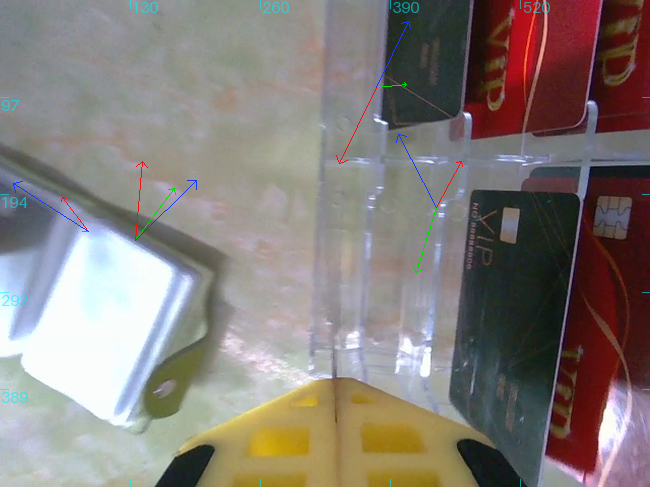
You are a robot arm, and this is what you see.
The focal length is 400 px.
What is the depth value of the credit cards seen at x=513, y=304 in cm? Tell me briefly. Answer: Somewhere near 12.3 centimetres.
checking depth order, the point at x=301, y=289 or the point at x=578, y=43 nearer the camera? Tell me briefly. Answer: The point at x=578, y=43, I think.
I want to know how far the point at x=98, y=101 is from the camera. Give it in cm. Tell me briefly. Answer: Looks like 20.8 centimetres.
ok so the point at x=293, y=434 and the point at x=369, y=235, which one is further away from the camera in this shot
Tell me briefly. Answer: The point at x=369, y=235 is the more distant one.
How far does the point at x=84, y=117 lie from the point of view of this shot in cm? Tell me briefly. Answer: Estimated at 21.0 centimetres.
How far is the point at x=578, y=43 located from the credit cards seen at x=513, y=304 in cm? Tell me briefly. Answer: My estimate is 7.4 centimetres.
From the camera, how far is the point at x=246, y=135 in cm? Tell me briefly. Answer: I'd estimate 20.2 centimetres.
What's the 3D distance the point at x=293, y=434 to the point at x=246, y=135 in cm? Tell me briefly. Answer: Best guess: 16.3 centimetres.
